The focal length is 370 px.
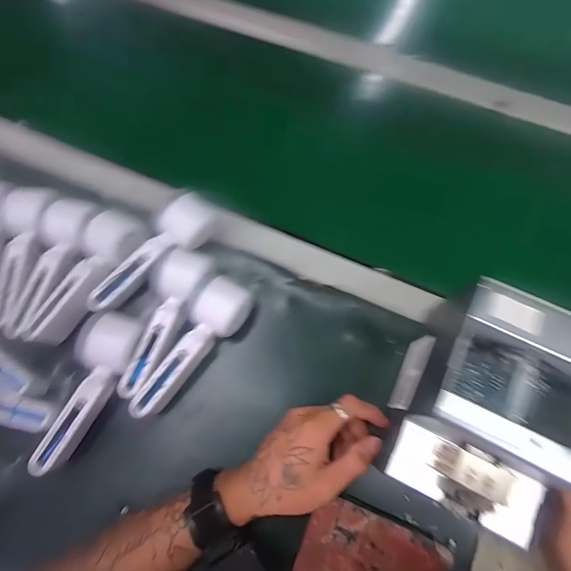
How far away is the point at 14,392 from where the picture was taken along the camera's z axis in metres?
0.38

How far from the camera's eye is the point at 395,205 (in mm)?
627

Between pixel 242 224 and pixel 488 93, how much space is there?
0.42m

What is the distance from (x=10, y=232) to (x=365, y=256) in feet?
1.65

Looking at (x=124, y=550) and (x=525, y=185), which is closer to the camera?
(x=124, y=550)

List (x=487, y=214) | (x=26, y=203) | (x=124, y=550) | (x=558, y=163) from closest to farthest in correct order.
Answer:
1. (x=124, y=550)
2. (x=26, y=203)
3. (x=558, y=163)
4. (x=487, y=214)

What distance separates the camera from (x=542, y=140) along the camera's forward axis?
1.732 feet

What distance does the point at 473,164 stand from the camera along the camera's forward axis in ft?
1.91

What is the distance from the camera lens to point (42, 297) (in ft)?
1.38

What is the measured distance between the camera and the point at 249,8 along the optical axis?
2.117 ft

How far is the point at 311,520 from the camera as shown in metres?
0.35

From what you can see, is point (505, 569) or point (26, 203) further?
point (26, 203)

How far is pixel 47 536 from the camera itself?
42.5 centimetres

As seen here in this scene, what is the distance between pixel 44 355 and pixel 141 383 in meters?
0.14

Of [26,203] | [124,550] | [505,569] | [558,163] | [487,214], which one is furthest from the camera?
[487,214]

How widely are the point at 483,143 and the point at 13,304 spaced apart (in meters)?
0.67

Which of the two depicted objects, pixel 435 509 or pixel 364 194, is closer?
pixel 435 509

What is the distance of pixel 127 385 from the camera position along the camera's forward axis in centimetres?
39.3

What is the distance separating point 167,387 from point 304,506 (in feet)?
0.57

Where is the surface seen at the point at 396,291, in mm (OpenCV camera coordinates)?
(134, 7, 453)

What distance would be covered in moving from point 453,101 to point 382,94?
0.10 m

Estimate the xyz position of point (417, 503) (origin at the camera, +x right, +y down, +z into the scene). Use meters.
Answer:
(0.136, 0.226, 0.386)

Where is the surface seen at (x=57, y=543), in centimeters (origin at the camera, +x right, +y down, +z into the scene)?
(-26.5, 30.0, 43.5)
